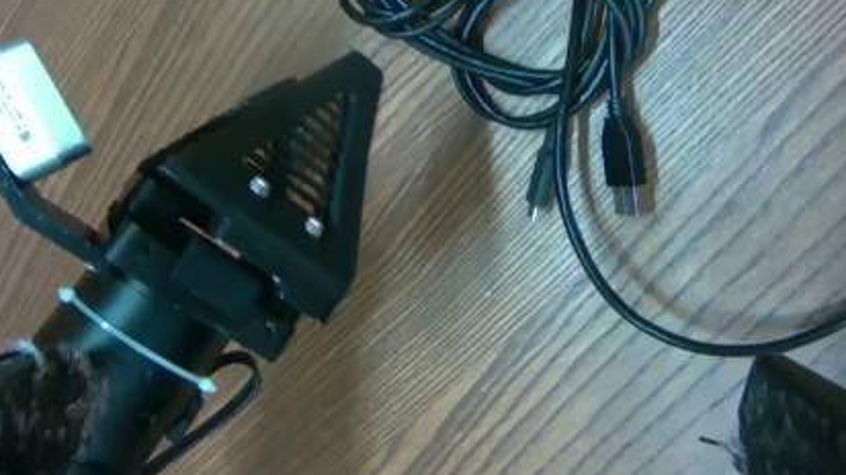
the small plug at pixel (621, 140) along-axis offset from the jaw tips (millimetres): 185
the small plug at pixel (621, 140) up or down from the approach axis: down
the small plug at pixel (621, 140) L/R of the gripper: right
